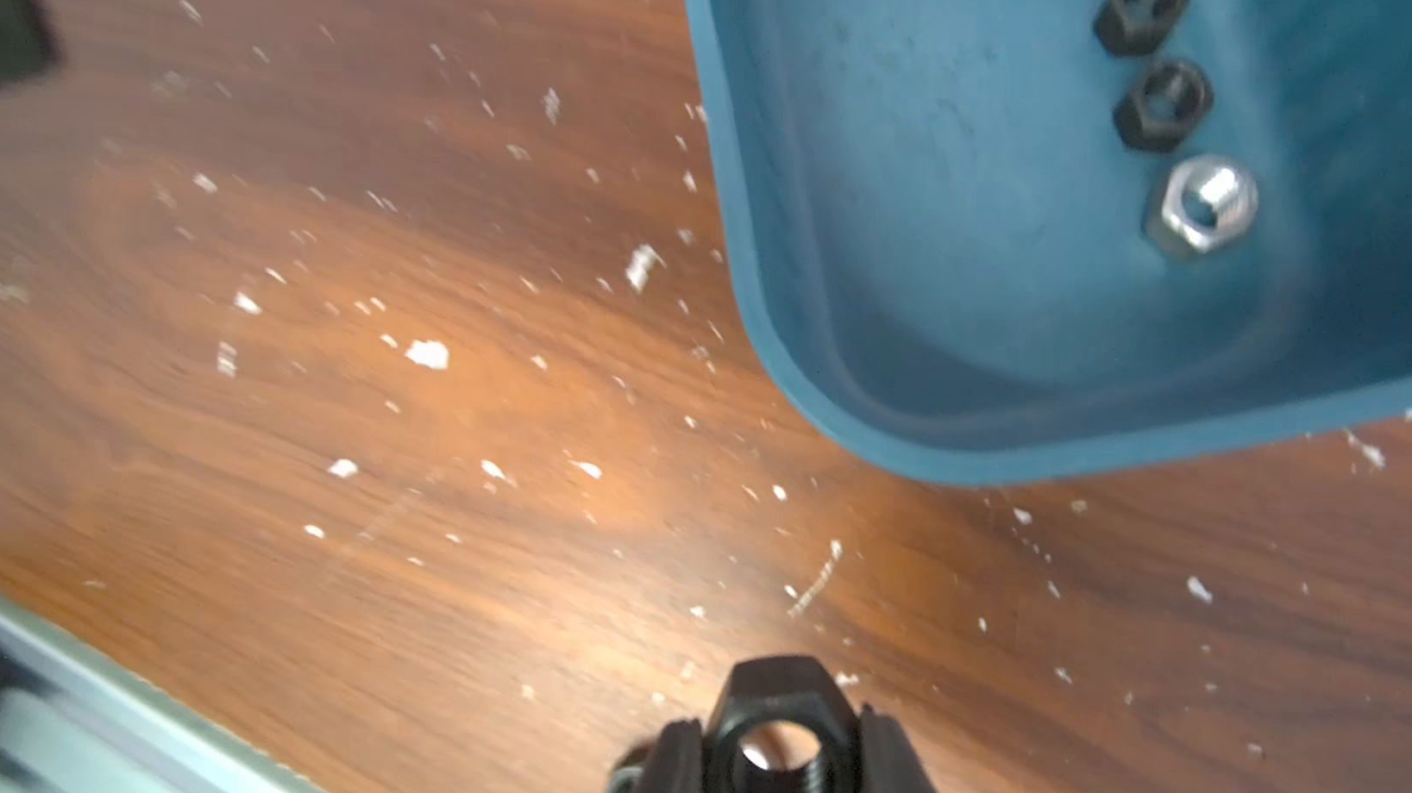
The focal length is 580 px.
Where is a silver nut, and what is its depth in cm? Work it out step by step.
Pixel: (1203, 209)
Edges: (1156, 189), (1251, 227)
Span in pixels = √((1251 − 1156)² + (227 − 189)²) = 102 px
Real span ≈ 2.8 cm
Depth = focal length × real span ÷ span in pixels = 580 × 2.8 ÷ 102 = 15.9 cm
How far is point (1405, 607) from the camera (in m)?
0.158
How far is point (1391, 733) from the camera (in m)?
0.155
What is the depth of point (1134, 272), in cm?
17.9
